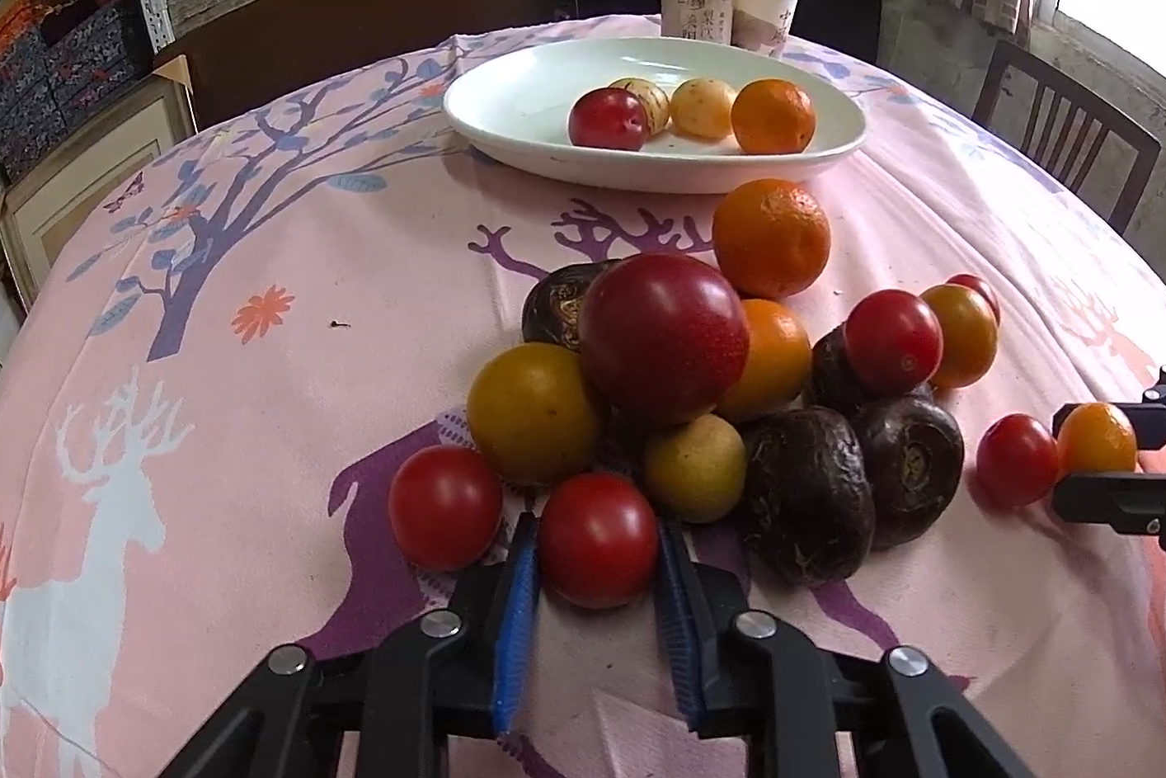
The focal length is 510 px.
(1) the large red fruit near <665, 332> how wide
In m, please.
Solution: ~0.037 m
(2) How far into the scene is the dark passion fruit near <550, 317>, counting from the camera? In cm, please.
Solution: ~15.1 cm
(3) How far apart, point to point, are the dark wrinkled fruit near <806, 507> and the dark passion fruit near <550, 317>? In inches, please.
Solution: ~3.6 in
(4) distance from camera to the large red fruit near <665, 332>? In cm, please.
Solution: ~10.1 cm
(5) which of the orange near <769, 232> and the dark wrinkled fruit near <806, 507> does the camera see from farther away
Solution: the orange
